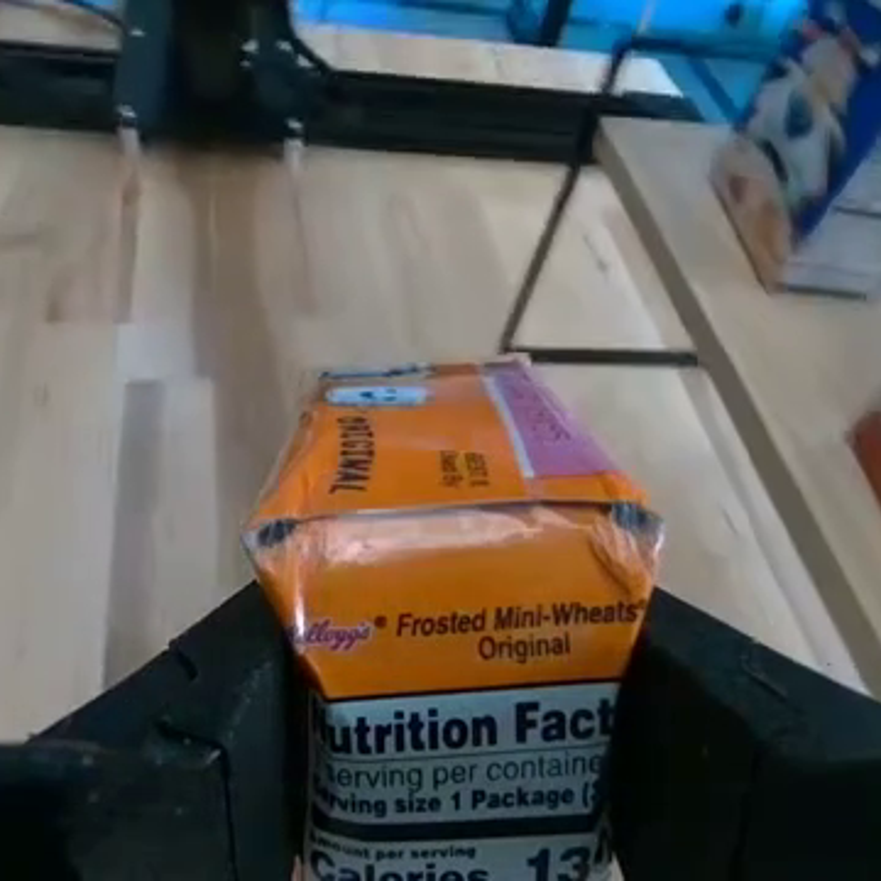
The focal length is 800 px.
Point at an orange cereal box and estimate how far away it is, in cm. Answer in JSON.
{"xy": [451, 539], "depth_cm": 7.6}
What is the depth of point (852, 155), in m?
0.240
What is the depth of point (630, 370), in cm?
46.3
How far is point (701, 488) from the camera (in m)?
0.416
